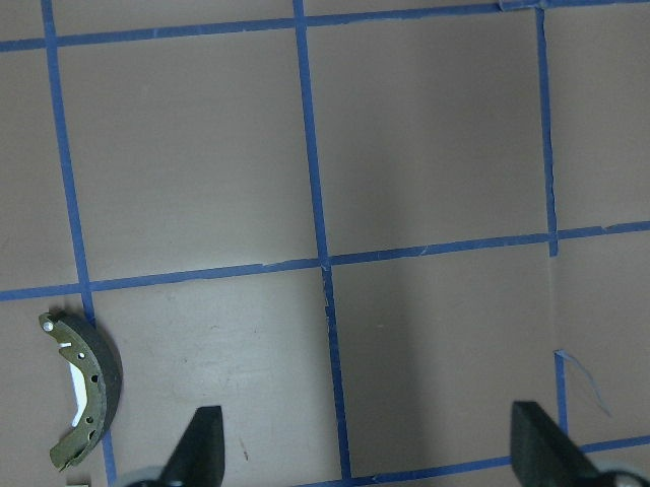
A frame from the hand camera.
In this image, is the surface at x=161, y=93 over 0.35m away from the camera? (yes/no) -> Yes.
